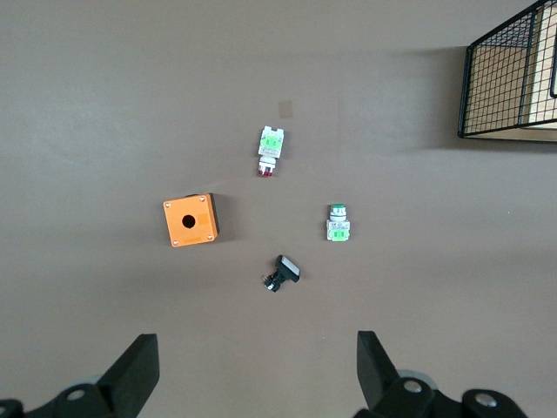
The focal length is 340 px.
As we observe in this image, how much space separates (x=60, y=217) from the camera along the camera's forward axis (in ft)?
1.99

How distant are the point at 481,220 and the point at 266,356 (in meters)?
0.48

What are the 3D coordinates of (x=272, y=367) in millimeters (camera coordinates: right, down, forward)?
(-16, 301, 657)

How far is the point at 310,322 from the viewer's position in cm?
64.5

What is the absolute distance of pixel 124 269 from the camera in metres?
0.62

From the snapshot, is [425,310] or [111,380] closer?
[111,380]

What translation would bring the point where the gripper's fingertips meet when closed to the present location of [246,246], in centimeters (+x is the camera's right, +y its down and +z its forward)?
(-5.3, 0.0, 45.8)

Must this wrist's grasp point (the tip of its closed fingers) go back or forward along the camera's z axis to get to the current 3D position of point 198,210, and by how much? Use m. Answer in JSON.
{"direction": "forward", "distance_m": 0.385}

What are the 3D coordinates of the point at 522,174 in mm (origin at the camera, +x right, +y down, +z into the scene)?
(445, -71, 617)

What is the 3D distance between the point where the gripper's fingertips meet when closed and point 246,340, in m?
0.52

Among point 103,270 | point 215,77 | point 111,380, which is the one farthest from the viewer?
point 103,270

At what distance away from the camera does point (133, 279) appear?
0.62 metres

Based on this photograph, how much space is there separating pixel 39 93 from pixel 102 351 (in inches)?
19.00

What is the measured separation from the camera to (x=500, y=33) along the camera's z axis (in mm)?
532

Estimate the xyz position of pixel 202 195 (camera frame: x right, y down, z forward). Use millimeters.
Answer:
(-130, -28, 555)

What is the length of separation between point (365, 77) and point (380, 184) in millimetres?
190

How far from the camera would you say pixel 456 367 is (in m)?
0.67

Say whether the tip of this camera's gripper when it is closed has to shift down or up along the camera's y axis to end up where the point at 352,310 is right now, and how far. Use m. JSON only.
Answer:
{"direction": "down", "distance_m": 0.124}

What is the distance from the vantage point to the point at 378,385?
0.384 ft

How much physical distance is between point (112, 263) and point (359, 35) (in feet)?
1.97

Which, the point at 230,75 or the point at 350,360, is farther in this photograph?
the point at 350,360

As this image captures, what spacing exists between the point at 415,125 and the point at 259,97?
0.28 m

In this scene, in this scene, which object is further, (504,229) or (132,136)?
(504,229)

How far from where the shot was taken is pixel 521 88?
0.46 m

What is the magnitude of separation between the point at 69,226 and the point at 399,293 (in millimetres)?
625

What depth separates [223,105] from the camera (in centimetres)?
58.8

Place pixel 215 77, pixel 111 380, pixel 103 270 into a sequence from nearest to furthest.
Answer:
pixel 111 380 → pixel 215 77 → pixel 103 270
